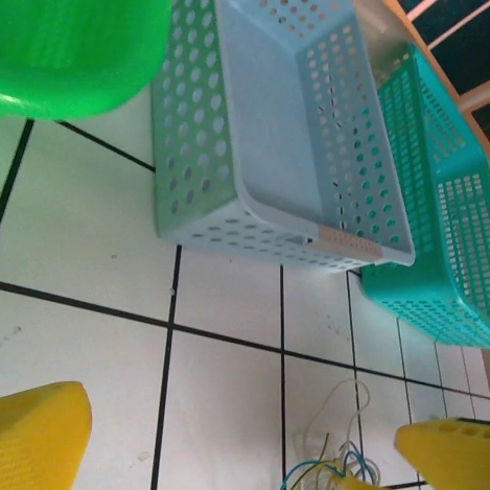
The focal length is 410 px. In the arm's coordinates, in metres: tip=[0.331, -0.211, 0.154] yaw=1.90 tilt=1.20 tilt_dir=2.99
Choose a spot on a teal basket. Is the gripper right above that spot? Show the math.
Teal basket: pixel (459, 293)
Spot straight below the gripper: (30, 438)
Error right in the picture ≈ 0.255 m
Error up in the picture ≈ 0.121 m
Picture right, in the arm's axes = (cos(yaw), sin(yaw)) = (cos(1.90), sin(1.90)) = (-0.323, 0.946)
Picture up, in the arm's axes = (-sin(yaw), cos(yaw)) = (-0.946, -0.323)
Move = error right · picture right + error up · picture up = 0.255 · (-0.323, 0.946) + 0.121 · (-0.946, -0.323) = (-0.197, 0.202) m
Goal = tip + move = (0.331, -0.211) + (-0.197, 0.202) = (0.134, -0.009) m
Distance to move = √((-0.197)² + 0.202²) = 0.282 m
Lined up (within 0.02 m)? 0.282 ≥ 0.02, so no
